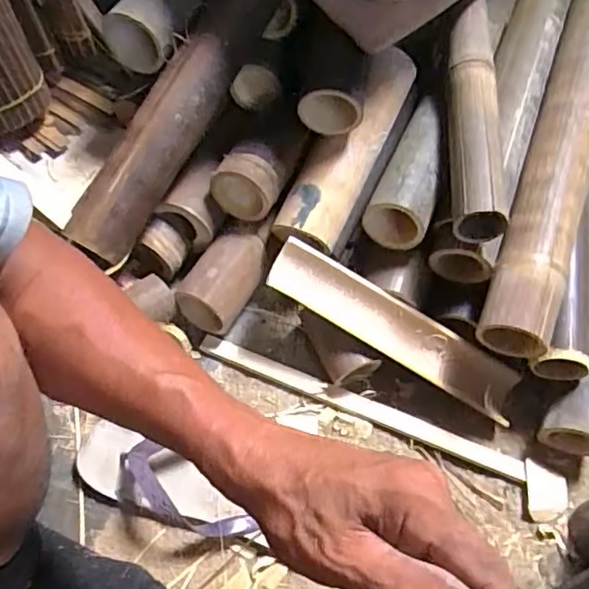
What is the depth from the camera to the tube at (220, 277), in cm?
65.6
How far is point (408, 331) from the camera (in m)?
0.622
